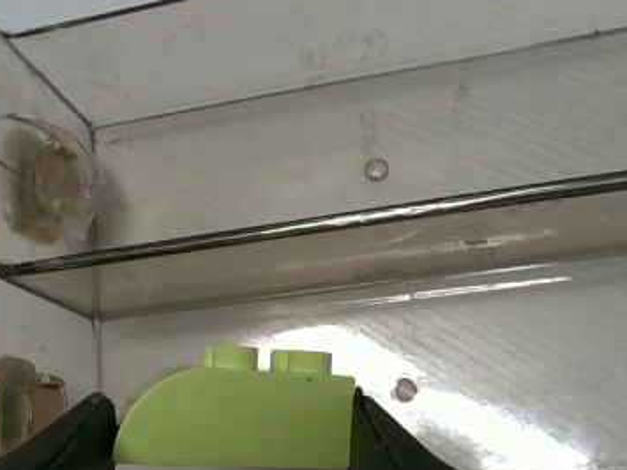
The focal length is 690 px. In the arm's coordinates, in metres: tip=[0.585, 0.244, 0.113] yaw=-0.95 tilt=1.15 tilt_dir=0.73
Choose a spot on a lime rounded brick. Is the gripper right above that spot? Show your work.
Lime rounded brick: pixel (235, 417)
Spot straight below the gripper: (232, 412)
Error right in the image ≈ 0.003 m
Error up in the image ≈ -0.002 m
Image right, in the arm's axes = (cos(yaw), sin(yaw)) = (cos(-0.95), sin(-0.95)) = (0.582, -0.813)
Image up, in the arm's axes = (-sin(yaw), cos(yaw)) = (0.813, 0.582)
Move = error right × image right + error up × image up = 0.003 × (0.582, -0.813) + (-0.002) × (0.813, 0.582) = (0.000, -0.004) m
New position = tip + move = (0.585, 0.244) + (0.000, -0.004) = (0.585, 0.240) m
Distance to move = √(0.000² + (-0.004)²) = 0.004 m
Lined up (within 0.02 m)? 0.004 < 0.02, so yes
